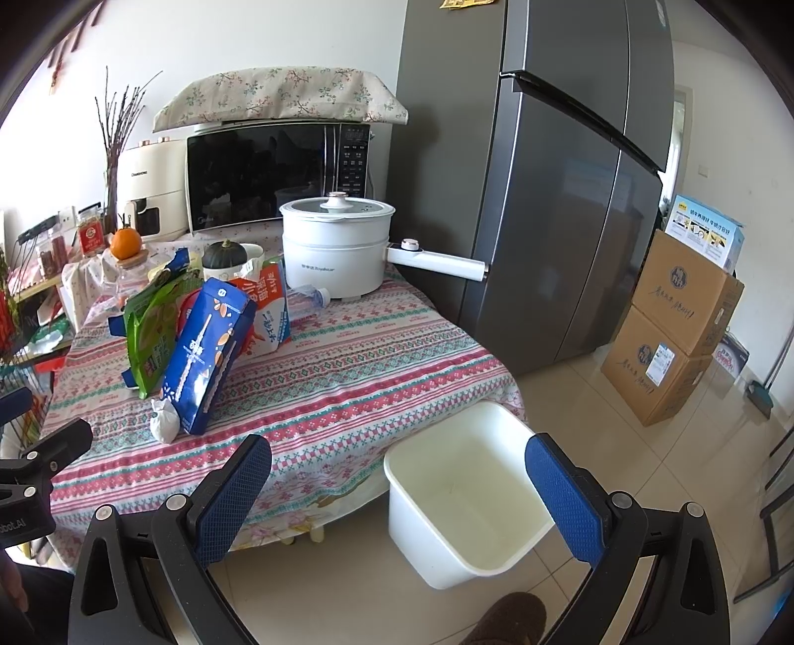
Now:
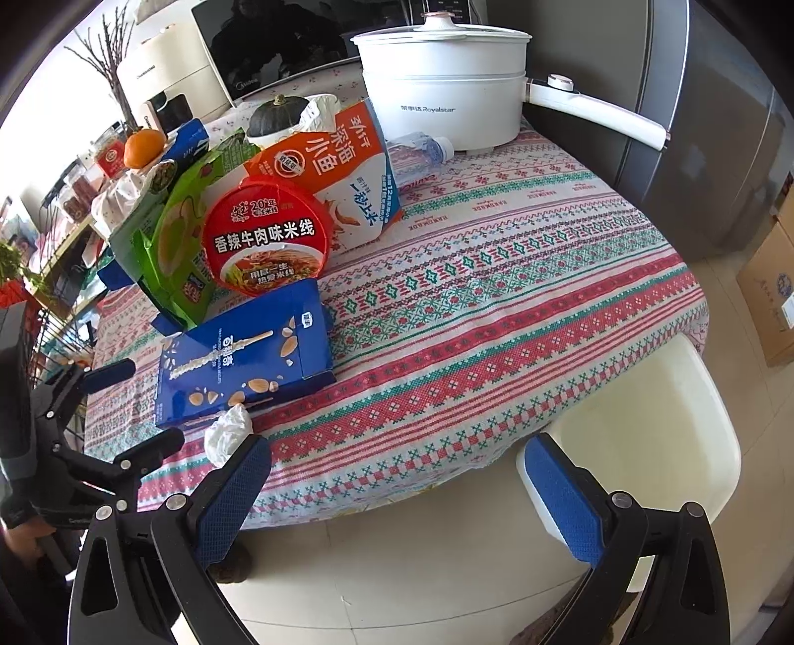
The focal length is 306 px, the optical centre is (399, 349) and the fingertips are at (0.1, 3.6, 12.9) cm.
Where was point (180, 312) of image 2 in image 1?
[139, 379]
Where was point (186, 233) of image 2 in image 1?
[154, 328]
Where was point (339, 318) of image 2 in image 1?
[249, 391]
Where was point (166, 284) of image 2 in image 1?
[139, 354]
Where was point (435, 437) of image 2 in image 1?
[300, 449]
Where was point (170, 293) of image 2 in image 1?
[138, 363]
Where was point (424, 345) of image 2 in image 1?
[296, 405]
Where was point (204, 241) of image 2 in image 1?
[164, 336]
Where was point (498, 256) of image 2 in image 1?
[346, 362]
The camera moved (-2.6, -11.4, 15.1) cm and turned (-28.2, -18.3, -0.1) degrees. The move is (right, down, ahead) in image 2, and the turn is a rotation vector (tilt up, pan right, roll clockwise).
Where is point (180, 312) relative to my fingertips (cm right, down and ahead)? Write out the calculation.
In image 1: (139, 379)
Lens distortion: too large to triangulate
Depth ≈ 24.0 cm
Right of the camera ≈ -21.2 cm
Down from the camera ≈ -3.6 cm
Offset = (right, down, depth) − fingertips = (-21.2, -3.6, 24.0) − (0.1, 3.6, 12.9) = (-21.3, -7.2, 11.1) cm
Is that point where the fingertips would close? no
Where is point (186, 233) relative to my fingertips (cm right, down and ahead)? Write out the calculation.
In image 1: (154, 328)
Lens distortion: too large to triangulate
Depth ≈ 21.2 cm
Right of the camera ≈ -19.2 cm
Down from the camera ≈ -10.4 cm
Offset = (right, down, depth) − fingertips = (-19.2, -10.4, 21.2) − (0.1, 3.6, 12.9) = (-19.3, -14.0, 8.3) cm
Is that point where the fingertips would close? no
